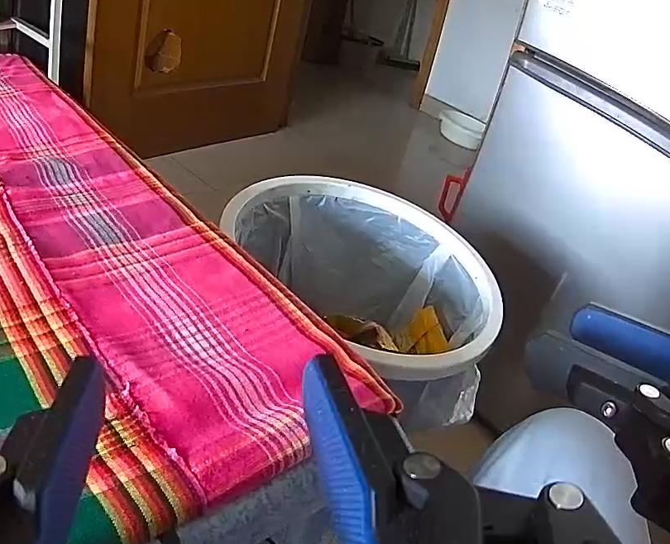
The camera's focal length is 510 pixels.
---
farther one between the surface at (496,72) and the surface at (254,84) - the surface at (496,72)
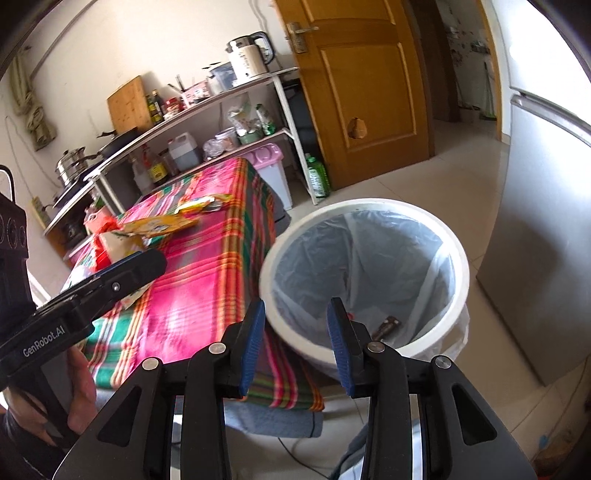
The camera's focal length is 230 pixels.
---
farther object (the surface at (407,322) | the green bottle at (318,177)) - the green bottle at (318,177)
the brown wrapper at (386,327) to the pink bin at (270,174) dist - 0.93 meters
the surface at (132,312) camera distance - 0.22 meters
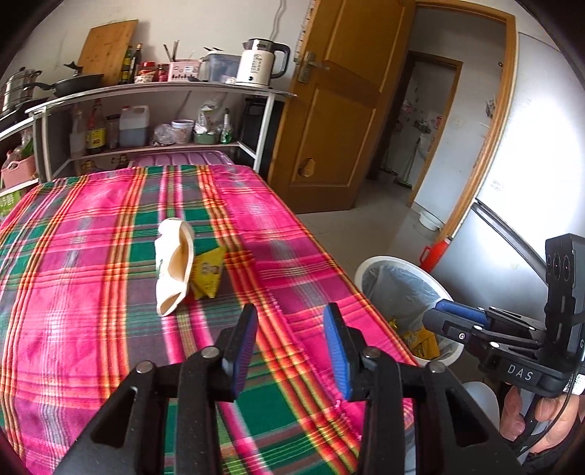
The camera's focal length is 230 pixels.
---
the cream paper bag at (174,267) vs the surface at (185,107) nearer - the cream paper bag at (174,267)
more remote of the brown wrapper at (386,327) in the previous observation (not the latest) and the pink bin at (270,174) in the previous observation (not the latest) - the pink bin
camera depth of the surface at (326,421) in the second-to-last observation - 0.46 meters
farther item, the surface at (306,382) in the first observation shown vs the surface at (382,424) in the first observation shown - the surface at (306,382) in the first observation shown
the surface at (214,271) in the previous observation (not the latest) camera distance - 0.23 meters
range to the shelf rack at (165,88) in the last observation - 0.62 meters
